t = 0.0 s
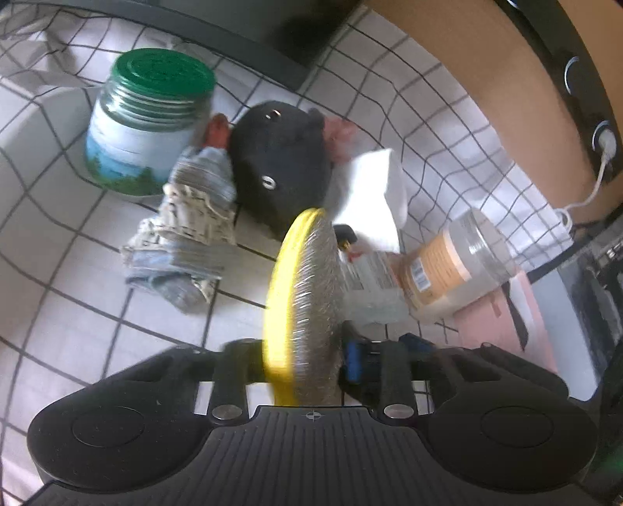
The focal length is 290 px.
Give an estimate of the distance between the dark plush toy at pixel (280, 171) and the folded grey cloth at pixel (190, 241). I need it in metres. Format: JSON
{"result_m": 0.066}
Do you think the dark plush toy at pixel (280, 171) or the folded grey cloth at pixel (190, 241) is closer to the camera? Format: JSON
{"result": "folded grey cloth"}
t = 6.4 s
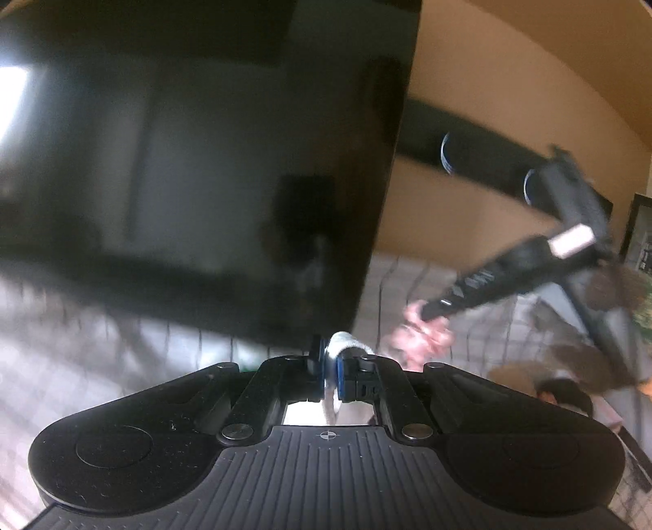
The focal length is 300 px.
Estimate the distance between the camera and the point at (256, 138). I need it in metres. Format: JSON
{"result_m": 0.221}
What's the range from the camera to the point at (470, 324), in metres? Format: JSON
{"result_m": 0.441}
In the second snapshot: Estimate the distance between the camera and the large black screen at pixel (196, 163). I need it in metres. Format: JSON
{"result_m": 0.221}
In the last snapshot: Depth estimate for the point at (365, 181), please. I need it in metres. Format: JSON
{"result_m": 0.238}
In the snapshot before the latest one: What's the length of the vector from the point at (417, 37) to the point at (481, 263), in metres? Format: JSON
{"result_m": 0.266}
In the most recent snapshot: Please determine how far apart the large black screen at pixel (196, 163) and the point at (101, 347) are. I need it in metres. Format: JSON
{"result_m": 0.250}
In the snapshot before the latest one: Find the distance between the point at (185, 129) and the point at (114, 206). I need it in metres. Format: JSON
{"result_m": 0.067}
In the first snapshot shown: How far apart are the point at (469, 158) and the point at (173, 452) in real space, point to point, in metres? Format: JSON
{"result_m": 0.393}
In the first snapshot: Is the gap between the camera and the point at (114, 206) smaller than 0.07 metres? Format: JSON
{"result": false}
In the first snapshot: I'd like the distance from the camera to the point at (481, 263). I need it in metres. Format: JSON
{"result_m": 0.209}
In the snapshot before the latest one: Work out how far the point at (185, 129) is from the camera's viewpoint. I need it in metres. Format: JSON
{"result_m": 0.129}
